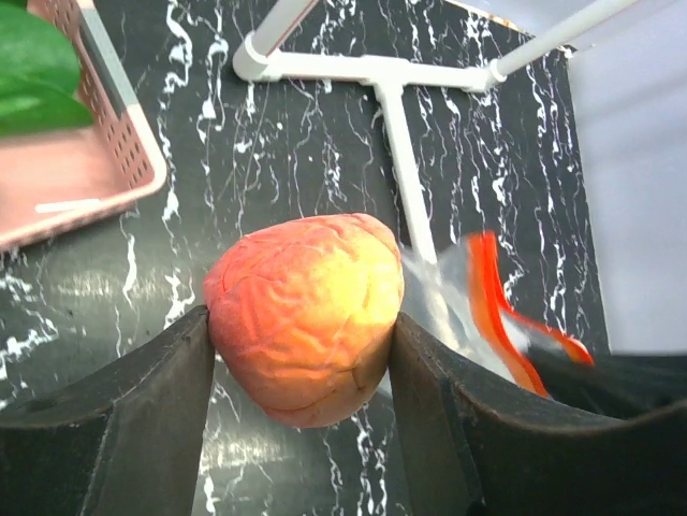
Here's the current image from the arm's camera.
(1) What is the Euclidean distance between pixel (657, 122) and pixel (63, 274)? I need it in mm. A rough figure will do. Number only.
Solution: 906
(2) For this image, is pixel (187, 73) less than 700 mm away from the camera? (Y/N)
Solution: Y
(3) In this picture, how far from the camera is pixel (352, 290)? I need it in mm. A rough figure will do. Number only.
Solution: 125
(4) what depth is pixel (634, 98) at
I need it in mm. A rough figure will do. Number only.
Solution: 839
